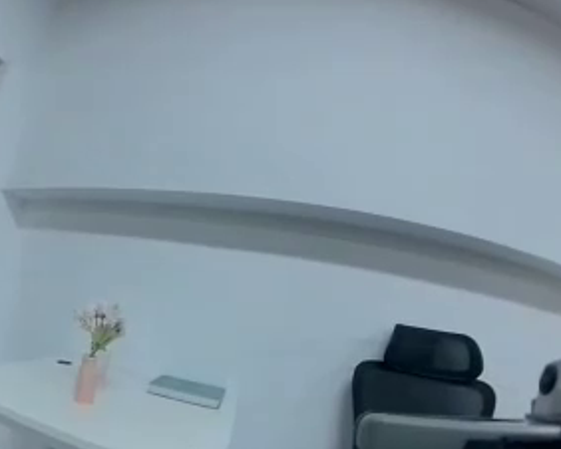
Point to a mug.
Not in frame.
i need the depth for the point at (355, 157)
113.8 centimetres.
distance camera the point at (207, 149)
111.3 centimetres.
Identify the one closer to the camera: the point at (162, 326) or the vase @ (84, 380).
The vase @ (84, 380).
